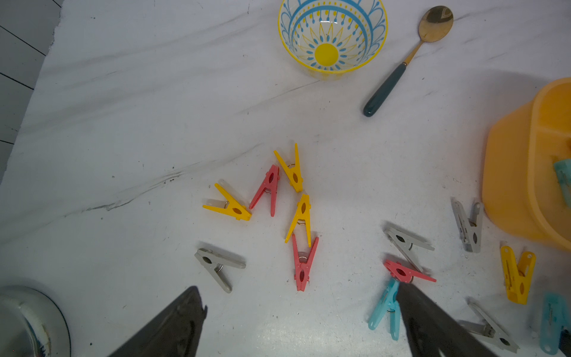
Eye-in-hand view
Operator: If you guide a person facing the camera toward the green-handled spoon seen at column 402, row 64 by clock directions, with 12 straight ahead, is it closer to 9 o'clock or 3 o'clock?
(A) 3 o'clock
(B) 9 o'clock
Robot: (B)
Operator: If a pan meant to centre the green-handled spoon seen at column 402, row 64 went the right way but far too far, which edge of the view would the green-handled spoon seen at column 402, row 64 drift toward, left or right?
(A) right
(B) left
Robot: (B)
